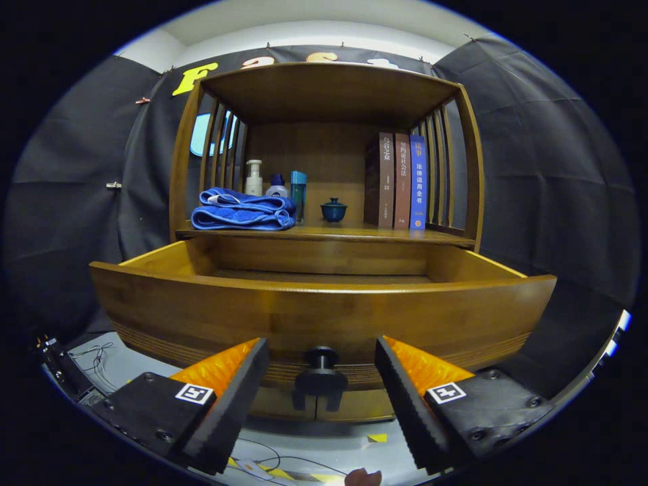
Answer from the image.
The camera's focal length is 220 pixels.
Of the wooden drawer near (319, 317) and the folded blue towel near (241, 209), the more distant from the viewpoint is the folded blue towel.
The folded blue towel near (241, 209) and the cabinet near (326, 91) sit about 0.38 meters from each other.
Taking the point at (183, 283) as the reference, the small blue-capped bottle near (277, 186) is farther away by 0.39 meters.
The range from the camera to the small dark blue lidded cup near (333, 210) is 0.54 meters.
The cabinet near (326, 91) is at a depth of 0.40 meters.
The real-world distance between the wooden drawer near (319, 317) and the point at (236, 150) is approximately 0.65 meters.
